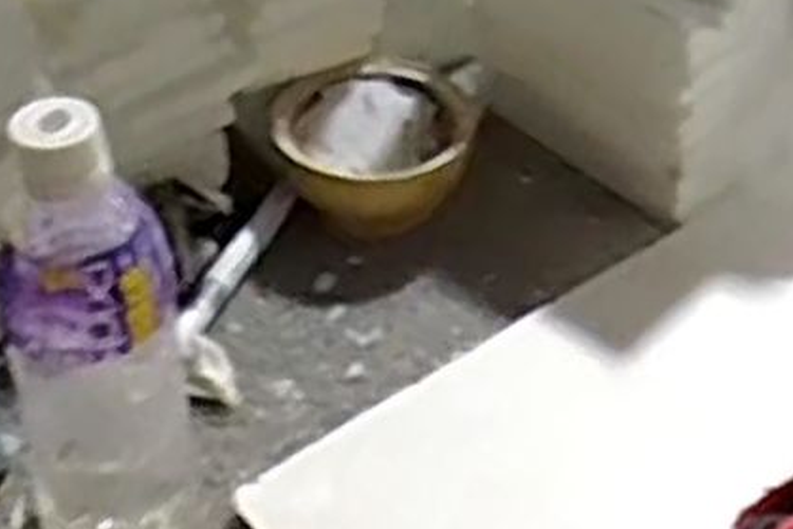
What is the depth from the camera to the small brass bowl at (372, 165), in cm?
76.3
